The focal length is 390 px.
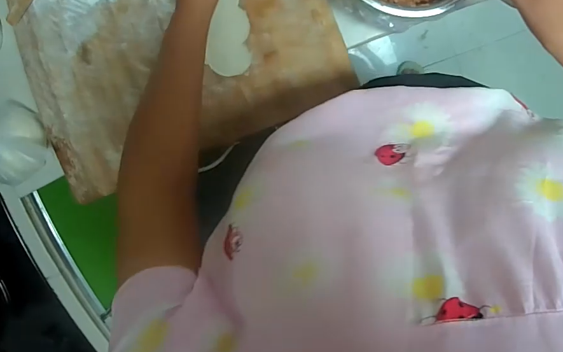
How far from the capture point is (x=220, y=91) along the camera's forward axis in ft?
1.651

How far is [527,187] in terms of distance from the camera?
221 millimetres

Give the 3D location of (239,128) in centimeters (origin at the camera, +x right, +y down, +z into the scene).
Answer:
(-5.7, -6.3, 51.8)

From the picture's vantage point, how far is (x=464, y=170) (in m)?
0.263

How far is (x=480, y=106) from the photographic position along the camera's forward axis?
31.2 centimetres

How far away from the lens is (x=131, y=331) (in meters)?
0.217

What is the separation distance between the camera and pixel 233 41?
0.479 meters

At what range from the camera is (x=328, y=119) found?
1.072 feet

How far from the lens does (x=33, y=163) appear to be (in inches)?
21.78

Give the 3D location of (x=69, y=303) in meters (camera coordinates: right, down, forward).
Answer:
(-0.429, 0.260, 0.670)

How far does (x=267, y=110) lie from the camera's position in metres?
0.509

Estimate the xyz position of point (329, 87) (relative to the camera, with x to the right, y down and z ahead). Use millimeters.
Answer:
(61, -115, 497)

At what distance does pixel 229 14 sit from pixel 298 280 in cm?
37.9
